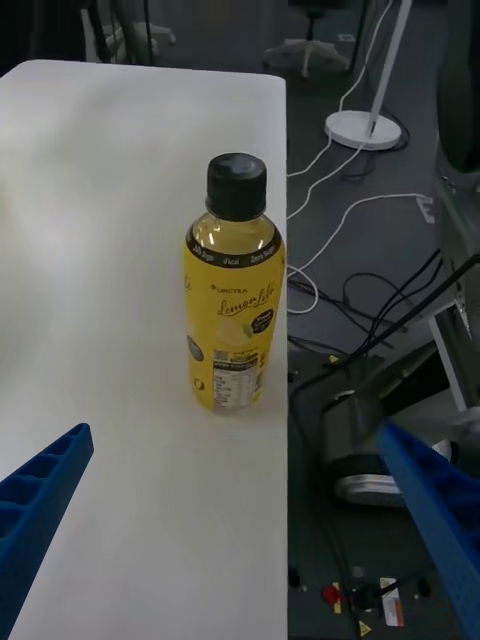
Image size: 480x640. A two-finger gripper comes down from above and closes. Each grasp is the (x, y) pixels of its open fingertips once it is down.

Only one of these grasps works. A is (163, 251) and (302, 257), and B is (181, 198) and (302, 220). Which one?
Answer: B

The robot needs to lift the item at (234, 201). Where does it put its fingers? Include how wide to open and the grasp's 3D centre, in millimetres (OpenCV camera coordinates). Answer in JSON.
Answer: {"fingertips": [[170, 221], [298, 226]], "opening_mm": 69, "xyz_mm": [-2, -53, 211]}

